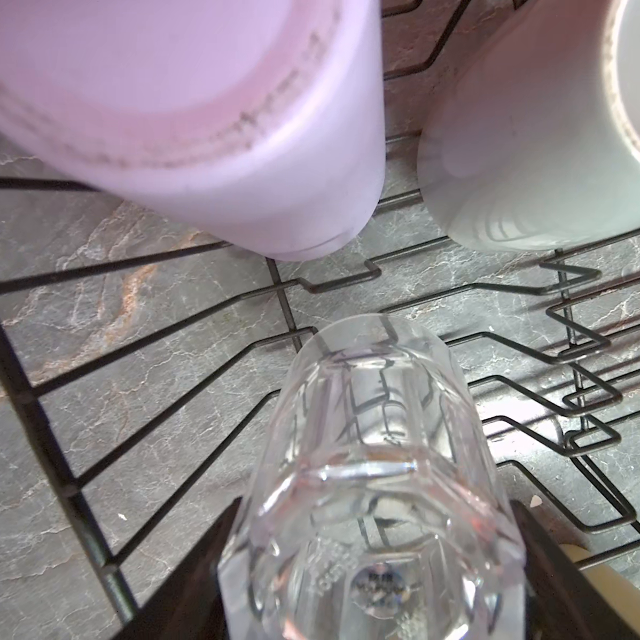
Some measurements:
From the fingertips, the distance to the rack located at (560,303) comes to 18.4 cm.
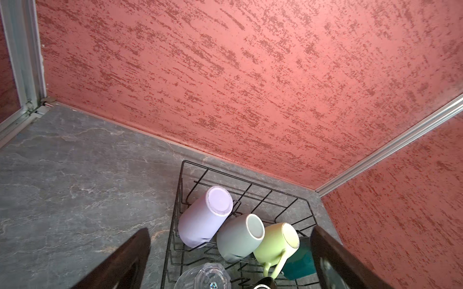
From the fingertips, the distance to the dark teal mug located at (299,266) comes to 44.4 cm.
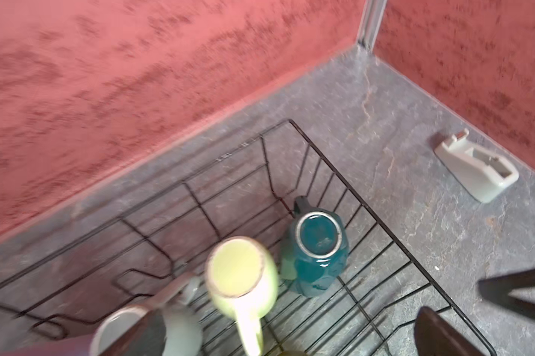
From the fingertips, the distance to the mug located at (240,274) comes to 16.5 cm.
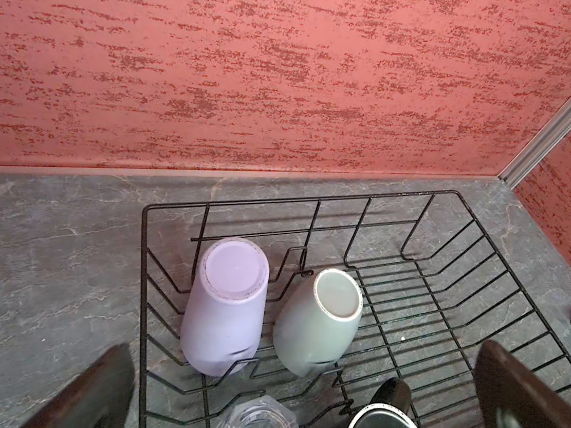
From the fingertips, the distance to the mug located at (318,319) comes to 24.7 cm.
